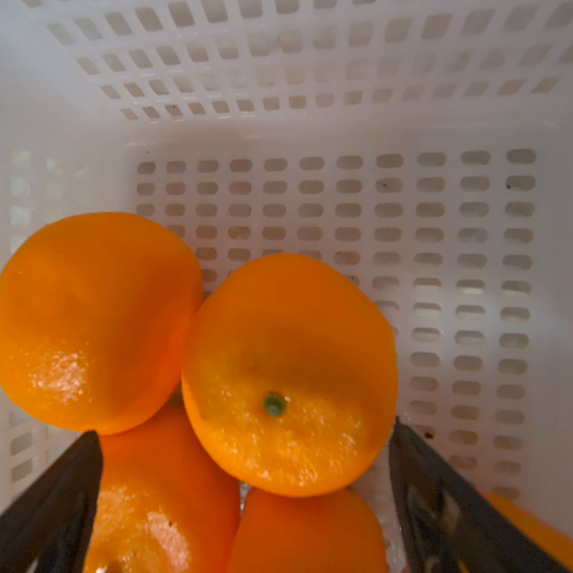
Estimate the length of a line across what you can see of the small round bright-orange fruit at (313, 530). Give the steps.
Actual span ≈ 4.6 cm
Endpoints: (238, 530), (381, 530)
Span in the image = 381 - 238 = 143 px
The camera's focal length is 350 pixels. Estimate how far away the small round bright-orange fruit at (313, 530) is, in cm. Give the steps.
Depth = focal length · actual span / span in the image = 350 · 4.6 / 143 = 11.3 cm
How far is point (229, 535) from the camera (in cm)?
11.9
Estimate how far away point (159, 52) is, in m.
0.119
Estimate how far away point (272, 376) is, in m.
0.104
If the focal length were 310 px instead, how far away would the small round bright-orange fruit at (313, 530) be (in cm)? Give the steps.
Depth = focal length · actual span / span in the image = 310 · 4.6 / 143 = 10.0 cm
